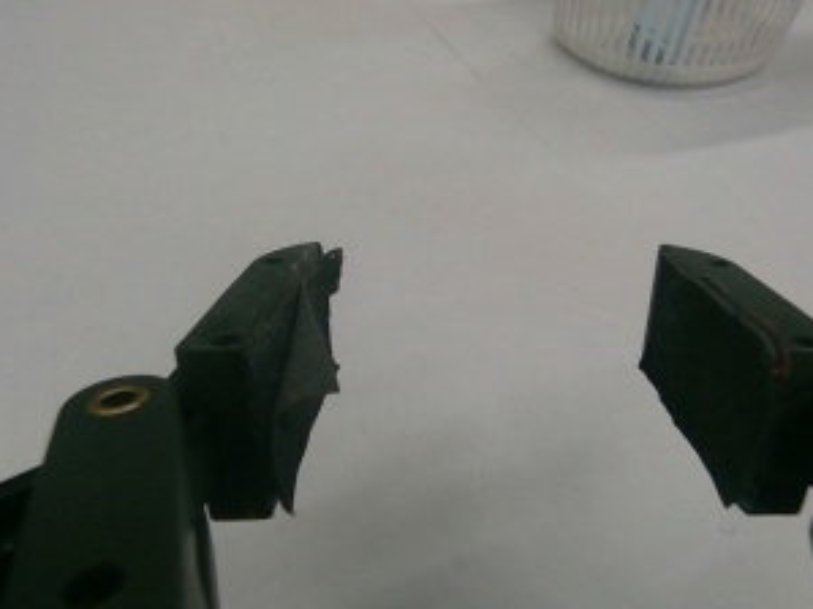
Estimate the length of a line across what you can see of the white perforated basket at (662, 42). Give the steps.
Physical size ≈ 10.9 cm
Opposite edges: (561, 42), (779, 42)
Size in the image = 779 - 561 = 218 px
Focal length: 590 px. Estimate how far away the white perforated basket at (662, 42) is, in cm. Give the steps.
Depth = focal length · physical size / size in the image = 590 · 10.9 / 218 = 29.5 cm
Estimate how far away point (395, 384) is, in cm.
16.3
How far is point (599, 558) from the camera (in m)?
0.136
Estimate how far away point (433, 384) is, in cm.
16.4
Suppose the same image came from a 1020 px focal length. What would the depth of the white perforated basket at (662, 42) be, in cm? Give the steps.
Depth = focal length · physical size / size in the image = 1020 · 10.9 / 218 = 51.0 cm
